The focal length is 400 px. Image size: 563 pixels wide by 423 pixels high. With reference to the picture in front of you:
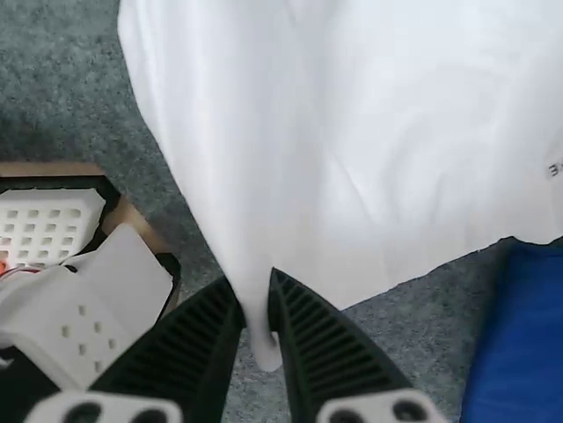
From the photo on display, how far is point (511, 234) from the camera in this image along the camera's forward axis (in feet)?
0.640

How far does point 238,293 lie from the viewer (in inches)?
4.80

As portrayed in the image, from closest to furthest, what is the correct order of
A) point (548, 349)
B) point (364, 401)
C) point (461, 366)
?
point (364, 401) < point (548, 349) < point (461, 366)

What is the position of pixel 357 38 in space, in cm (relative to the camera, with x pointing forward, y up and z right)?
(15.7, 6.9, 2.7)

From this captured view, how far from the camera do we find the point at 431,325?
0.779ft

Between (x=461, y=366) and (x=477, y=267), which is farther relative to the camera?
(x=461, y=366)

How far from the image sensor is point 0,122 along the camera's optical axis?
19.2cm

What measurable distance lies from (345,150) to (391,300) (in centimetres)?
10.3

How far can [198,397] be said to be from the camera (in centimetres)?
8.2

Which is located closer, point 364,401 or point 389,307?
point 364,401

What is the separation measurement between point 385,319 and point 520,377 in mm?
79

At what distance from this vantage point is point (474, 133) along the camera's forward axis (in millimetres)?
173

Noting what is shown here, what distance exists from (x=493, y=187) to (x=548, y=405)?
145mm

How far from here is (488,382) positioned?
0.229 m

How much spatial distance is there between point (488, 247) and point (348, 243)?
3.29 inches

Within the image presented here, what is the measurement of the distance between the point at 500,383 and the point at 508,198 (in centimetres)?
11.6

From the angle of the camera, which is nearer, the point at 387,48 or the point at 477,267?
the point at 387,48

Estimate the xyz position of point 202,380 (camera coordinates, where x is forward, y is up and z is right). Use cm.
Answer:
(8.6, -3.6, -1.9)

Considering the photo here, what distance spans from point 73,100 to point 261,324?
0.462 ft

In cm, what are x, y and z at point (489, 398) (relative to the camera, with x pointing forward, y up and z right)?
(23.3, -10.9, 11.7)

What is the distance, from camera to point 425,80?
165 millimetres

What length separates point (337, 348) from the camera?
0.094m

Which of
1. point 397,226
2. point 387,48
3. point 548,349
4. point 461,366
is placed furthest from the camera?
point 461,366
